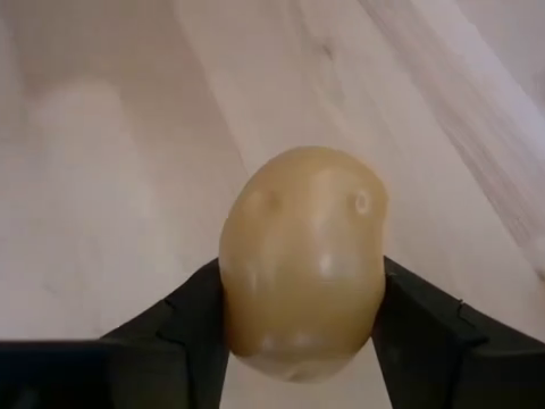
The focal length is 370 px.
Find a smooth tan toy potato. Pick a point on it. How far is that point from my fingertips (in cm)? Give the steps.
Where the fingertips would meet: at (302, 272), depth ≈ 11.0 cm
Smooth tan toy potato: at (301, 251), depth ≈ 7.3 cm
Forward = object depth - fingertip depth = 7.3 - 11.0 = -3.7 cm
Right of the fingertips ≈ -0.3 cm
Down from the fingertips ≈ -1.0 cm
Straight-line distance = sqrt(forward^2 + right^2 + down^2) = sqrt((-3.7)^2 + (-0.3)^2 + (-1.0)^2) = 3.8 cm
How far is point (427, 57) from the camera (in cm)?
18.7
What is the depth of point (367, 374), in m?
0.150
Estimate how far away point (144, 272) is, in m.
0.169
